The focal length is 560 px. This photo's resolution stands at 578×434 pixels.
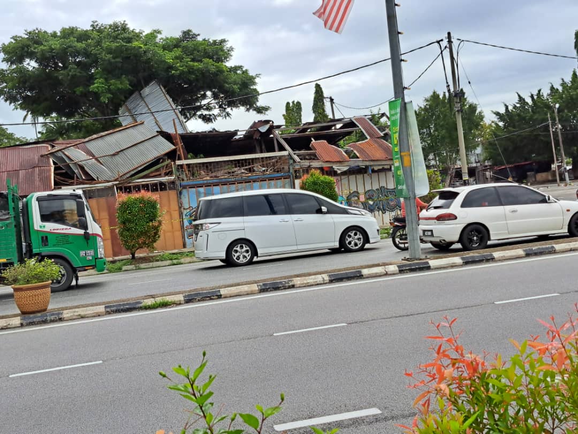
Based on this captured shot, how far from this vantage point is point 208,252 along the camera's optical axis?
1453 cm

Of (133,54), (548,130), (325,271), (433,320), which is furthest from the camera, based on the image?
(548,130)

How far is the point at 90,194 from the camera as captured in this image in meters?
21.7

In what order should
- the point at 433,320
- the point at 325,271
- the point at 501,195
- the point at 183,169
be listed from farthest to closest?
1. the point at 183,169
2. the point at 501,195
3. the point at 325,271
4. the point at 433,320

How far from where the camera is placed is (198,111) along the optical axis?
39406 millimetres

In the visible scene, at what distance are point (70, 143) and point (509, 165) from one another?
52.5 meters

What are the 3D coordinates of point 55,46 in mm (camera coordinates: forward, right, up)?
(33562, -13977, 10190)

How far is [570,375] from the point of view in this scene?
2.18 m

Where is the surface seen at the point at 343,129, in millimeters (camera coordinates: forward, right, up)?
(27281, 2648, 4265)

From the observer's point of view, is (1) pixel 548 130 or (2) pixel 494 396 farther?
(1) pixel 548 130

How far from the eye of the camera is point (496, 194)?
42.8ft

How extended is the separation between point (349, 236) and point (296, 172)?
8.53 metres

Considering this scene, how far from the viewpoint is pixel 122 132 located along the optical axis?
24734mm

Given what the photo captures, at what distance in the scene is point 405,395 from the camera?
4402 mm

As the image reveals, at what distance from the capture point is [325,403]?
4.33 m

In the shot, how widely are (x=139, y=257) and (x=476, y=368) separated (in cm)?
1873

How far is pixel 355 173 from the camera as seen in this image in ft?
81.0

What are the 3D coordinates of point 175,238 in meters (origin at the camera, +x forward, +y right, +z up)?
(22.50, -4.55, -0.85)

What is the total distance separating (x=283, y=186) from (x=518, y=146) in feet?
157

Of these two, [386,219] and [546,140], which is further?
[546,140]

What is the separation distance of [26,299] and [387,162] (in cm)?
1807

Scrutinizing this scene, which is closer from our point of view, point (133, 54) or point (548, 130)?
point (133, 54)

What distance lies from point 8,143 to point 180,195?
30330mm
